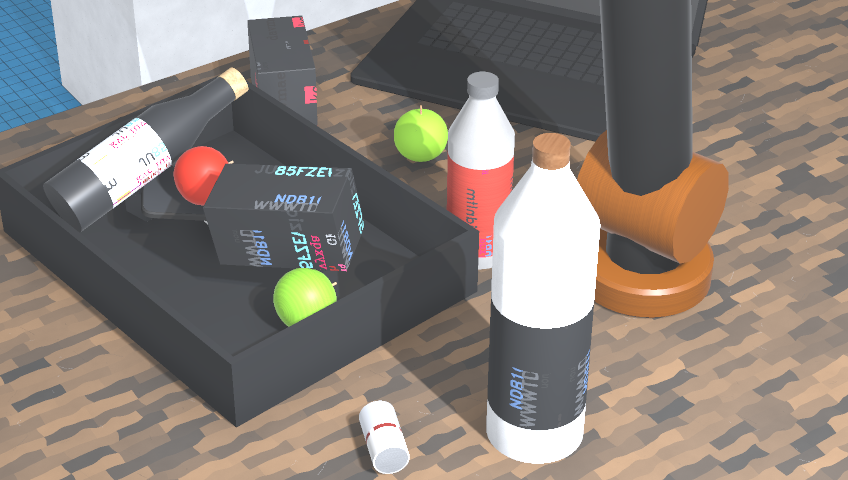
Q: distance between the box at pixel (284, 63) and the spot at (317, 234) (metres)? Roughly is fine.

0.4 meters

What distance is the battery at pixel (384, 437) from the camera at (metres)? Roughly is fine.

1.5 meters

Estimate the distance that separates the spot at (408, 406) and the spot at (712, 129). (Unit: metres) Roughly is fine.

0.6 meters

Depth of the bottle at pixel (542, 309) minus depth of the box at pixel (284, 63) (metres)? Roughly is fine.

-0.5 meters

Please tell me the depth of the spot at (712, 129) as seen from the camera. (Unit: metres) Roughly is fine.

2.0 meters

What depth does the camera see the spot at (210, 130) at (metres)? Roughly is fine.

2.0 meters

